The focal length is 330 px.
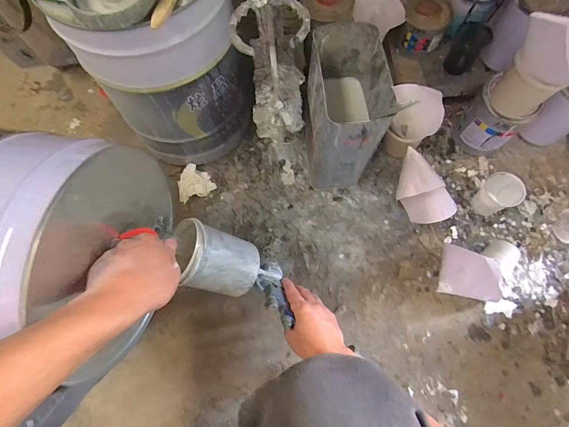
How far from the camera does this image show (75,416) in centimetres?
58.5

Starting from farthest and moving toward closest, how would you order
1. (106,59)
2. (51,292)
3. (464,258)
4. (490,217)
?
1. (490,217)
2. (464,258)
3. (106,59)
4. (51,292)

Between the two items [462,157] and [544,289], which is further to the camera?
[462,157]

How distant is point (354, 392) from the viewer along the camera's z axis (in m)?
0.23

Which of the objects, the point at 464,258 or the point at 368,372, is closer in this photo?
the point at 368,372

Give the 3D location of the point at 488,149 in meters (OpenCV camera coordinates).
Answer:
(0.429, -0.134, 0.685)

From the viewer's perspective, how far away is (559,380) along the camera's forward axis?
574 mm

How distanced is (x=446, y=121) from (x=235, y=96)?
18.36 inches

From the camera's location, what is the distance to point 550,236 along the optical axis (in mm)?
642

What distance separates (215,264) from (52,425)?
0.780 feet

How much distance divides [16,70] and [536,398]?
1.35 m

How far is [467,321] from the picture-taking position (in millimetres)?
609

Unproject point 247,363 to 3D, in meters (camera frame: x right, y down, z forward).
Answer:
(-0.067, 0.276, 0.600)

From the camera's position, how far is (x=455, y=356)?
1.934 feet

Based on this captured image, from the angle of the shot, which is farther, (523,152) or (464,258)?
(523,152)

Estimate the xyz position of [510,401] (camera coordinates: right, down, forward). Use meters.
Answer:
(0.394, 0.327, 0.569)

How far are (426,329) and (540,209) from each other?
1.131 feet

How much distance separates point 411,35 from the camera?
677 millimetres

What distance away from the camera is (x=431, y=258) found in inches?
25.22

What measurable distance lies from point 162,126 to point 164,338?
39.2 cm

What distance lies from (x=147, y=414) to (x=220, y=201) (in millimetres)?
414

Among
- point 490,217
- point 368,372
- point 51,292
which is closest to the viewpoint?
point 368,372

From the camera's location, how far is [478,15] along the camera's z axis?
2.122 feet
